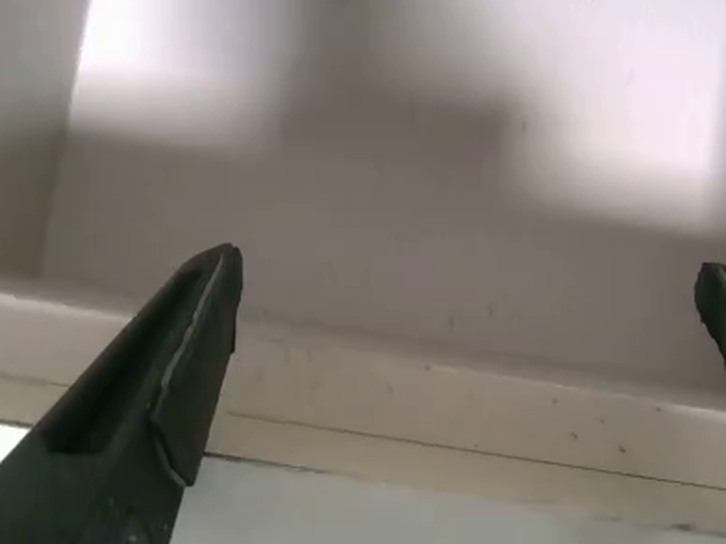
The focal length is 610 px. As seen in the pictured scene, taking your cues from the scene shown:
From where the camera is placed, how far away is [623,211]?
318mm

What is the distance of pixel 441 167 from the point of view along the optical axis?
13.12 inches

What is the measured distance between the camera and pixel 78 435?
0.10 meters

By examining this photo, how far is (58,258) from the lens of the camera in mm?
384

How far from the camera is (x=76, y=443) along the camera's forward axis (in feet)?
0.31
